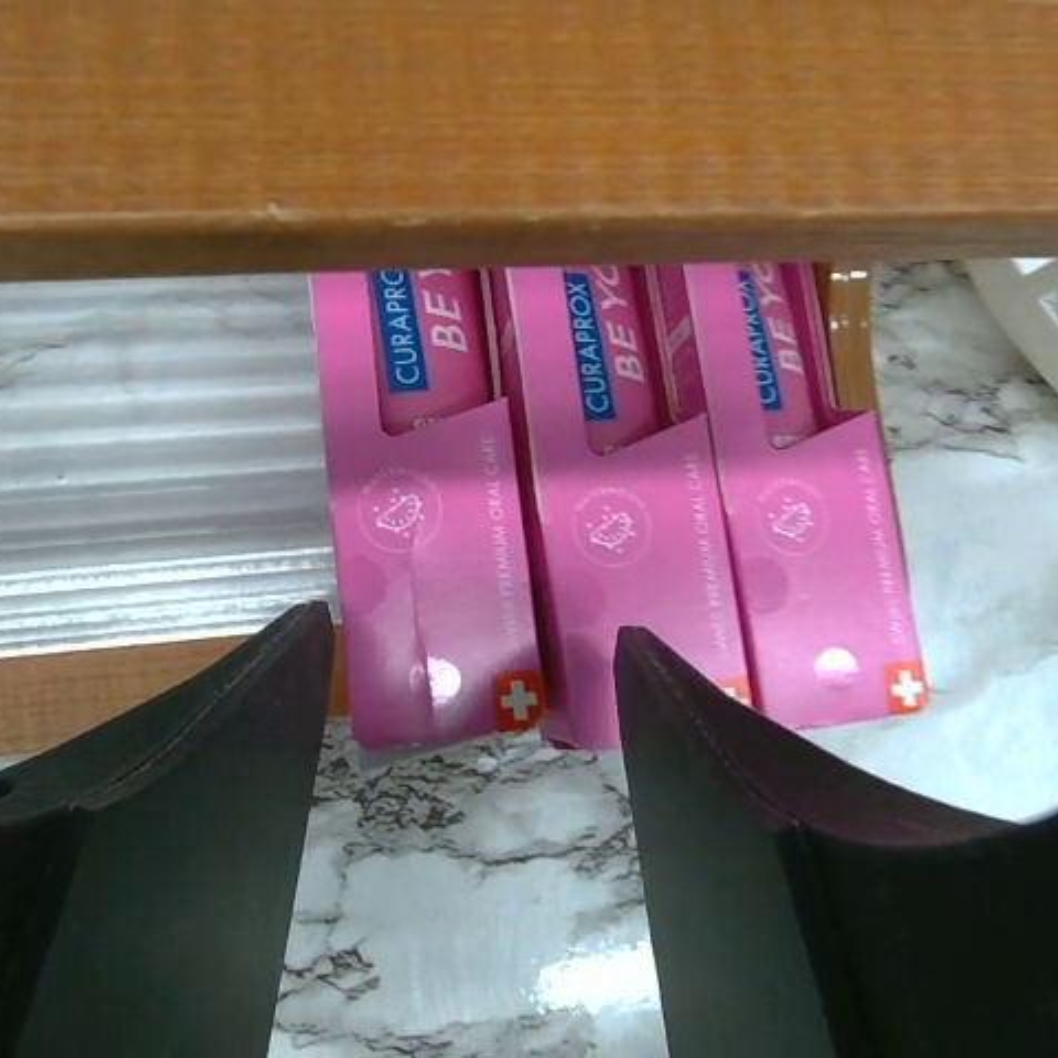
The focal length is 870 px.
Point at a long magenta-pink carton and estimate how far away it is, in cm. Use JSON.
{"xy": [624, 519], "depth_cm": 16.6}
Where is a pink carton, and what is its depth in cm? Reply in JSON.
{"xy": [812, 512], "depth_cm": 17.3}
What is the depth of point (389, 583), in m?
0.16
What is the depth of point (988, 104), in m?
0.07
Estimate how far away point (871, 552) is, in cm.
17.4
